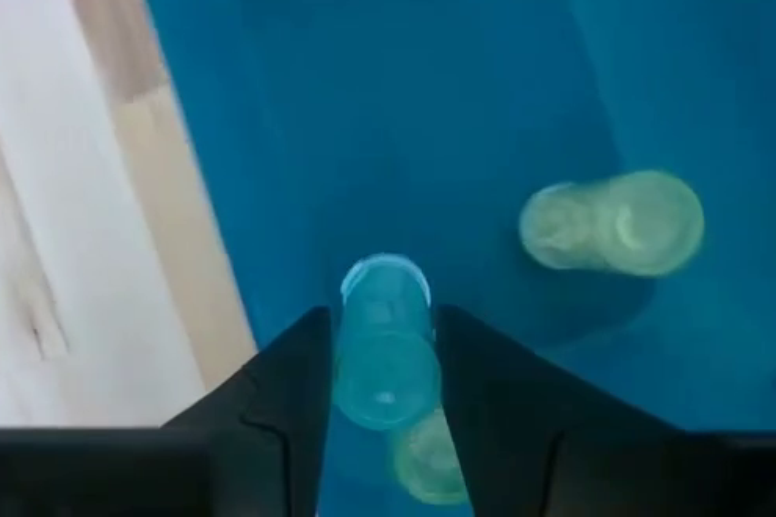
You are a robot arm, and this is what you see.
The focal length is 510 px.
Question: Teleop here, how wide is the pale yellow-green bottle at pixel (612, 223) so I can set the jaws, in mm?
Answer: Roughly 21 millimetres

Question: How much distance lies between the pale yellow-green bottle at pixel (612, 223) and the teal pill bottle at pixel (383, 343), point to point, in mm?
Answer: Roughly 59 millimetres

